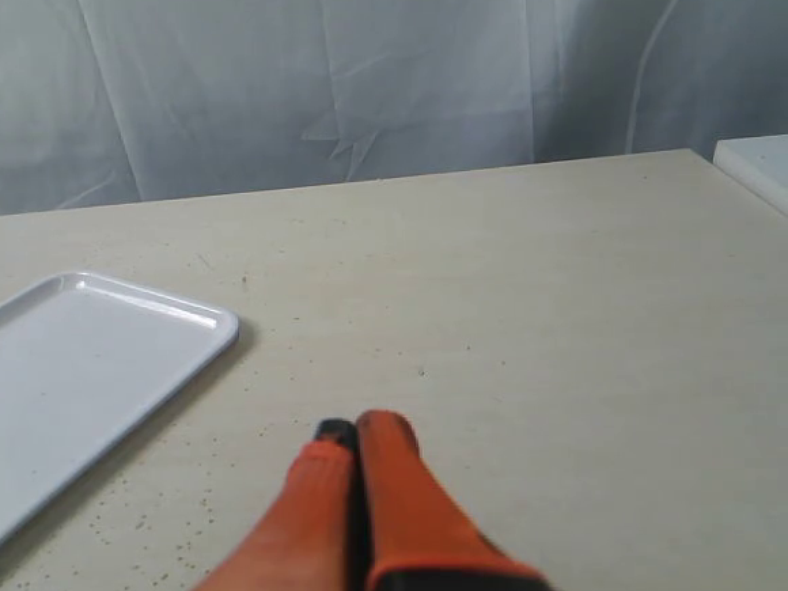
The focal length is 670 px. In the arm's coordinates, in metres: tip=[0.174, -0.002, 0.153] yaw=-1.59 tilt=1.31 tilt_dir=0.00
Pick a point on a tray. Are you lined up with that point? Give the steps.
Tray: at (42, 400)
Spot straight below the gripper: below the image
Offset right in the image ~ -0.191 m
Offset up in the image ~ 0.212 m
Image right, in the arm's axes = (cos(yaw), sin(yaw)) = (cos(-1.59), sin(-1.59)) = (-0.019, -1.000)
Image up, in the arm's axes = (-sin(yaw), cos(yaw)) = (1.000, -0.019)
Move = offset right * image right + offset up * image up = -0.191 * (-0.019, -1.000) + 0.212 * (1.000, -0.019) = (0.216, 0.187) m
Goal = tip + move = (0.174, -0.002) + (0.216, 0.187) = (0.390, 0.185) m
Distance to move = sqrt(0.216**2 + 0.187**2) = 0.286 m
Lined up (within 0.02 m)? 0.286 >= 0.02, so no
